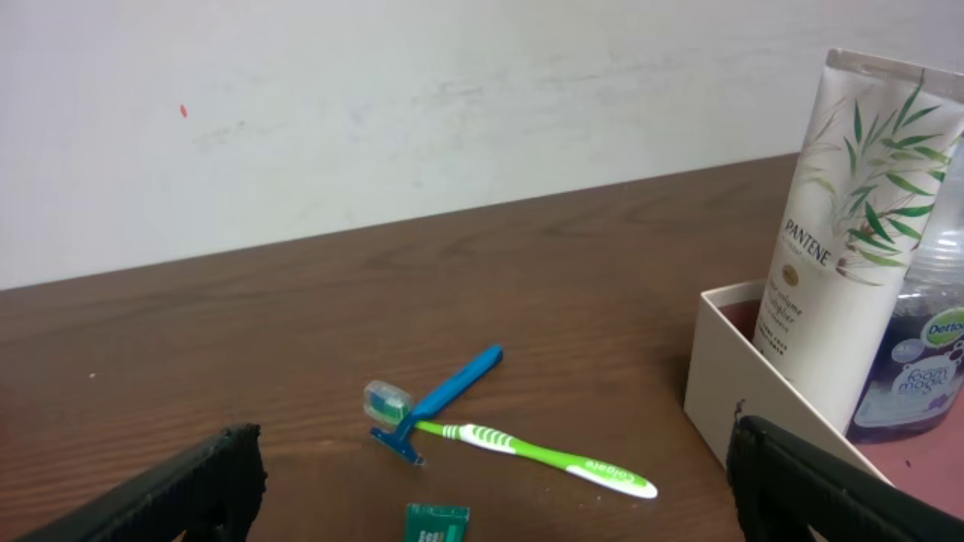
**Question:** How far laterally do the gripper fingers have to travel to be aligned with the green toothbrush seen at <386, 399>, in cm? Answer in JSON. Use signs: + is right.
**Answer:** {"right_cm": -6.5}

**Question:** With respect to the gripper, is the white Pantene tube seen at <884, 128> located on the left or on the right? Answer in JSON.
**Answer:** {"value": "right"}

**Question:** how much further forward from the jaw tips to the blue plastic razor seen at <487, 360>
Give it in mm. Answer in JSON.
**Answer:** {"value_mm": 225}

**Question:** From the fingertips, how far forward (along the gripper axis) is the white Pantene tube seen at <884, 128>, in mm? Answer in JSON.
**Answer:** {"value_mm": 108}

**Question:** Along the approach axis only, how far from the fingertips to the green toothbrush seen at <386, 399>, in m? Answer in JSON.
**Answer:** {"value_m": 0.179}

